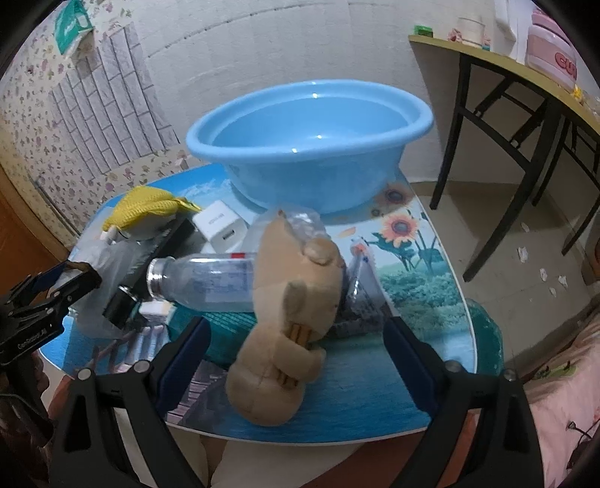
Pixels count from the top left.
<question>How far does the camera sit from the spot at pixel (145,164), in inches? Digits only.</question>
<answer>31.8</answer>
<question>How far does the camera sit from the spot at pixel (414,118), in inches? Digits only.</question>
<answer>6.9</answer>
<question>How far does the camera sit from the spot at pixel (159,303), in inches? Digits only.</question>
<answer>6.3</answer>
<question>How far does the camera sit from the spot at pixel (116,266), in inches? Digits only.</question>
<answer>7.2</answer>
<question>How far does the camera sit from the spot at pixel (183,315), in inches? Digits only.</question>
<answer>5.8</answer>
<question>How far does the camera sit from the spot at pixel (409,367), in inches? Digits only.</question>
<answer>3.0</answer>
